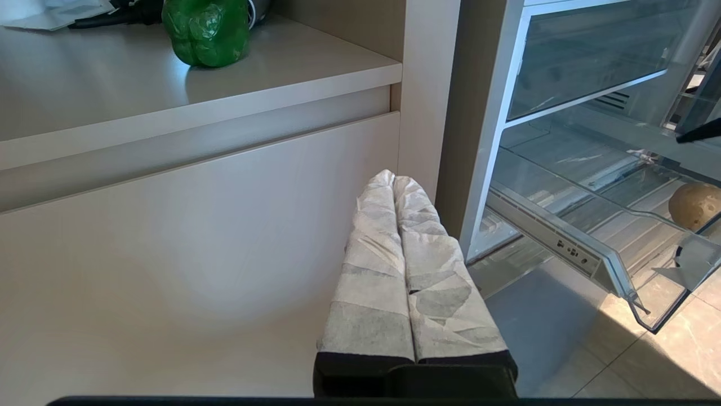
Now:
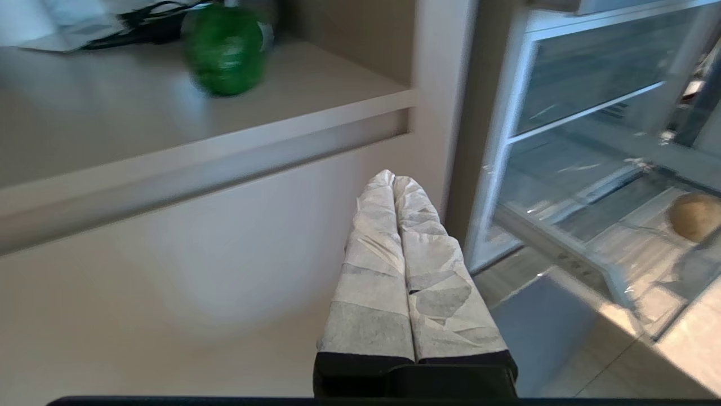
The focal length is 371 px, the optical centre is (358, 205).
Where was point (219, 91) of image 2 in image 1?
[203, 63]
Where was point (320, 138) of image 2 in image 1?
[307, 112]
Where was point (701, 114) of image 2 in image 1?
[705, 104]
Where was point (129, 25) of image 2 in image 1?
[118, 4]
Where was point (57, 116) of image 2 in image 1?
[32, 85]
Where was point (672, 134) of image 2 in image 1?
[676, 125]
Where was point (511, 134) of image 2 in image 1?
[508, 118]
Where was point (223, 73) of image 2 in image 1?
[206, 42]
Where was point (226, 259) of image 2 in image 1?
[208, 237]
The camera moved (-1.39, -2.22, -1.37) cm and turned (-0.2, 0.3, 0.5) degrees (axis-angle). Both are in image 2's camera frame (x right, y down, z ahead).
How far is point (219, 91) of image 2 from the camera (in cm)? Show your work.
Same point in image 1: (203, 63)
Lens distortion: small
Corrected for the turn = (203, 63) rotated by (0.2, -0.3, -0.5) degrees = (199, 63)
Parallax in y = 63 - 91 = -28 px
Pixels from centre = 63 - 205 = -142 px
Depth = (focal length × move down - pixels from centre × move ahead) / parallax = (371 × (-2.22) - (-142) × (-1.37)) / (-28) = (-823.62 - 194.54) / (-28) = -1018.16 / (-28) = 36.4 cm
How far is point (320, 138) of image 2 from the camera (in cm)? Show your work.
Same point in image 1: (307, 112)
Lens distortion: small
Corrected for the turn = (307, 112) rotated by (0.2, -0.3, -0.5) degrees = (304, 111)
Parallax in y = 111 - 138 = -27 px
Pixels from centre = 111 - 205 = -94 px
Depth = (focal length × move down - pixels from centre × move ahead) / parallax = (371 × (-2.22) - (-94) × (-1.37)) / (-27) = (-823.62 - 128.78) / (-27) = -952.4 / (-27) = 35.3 cm
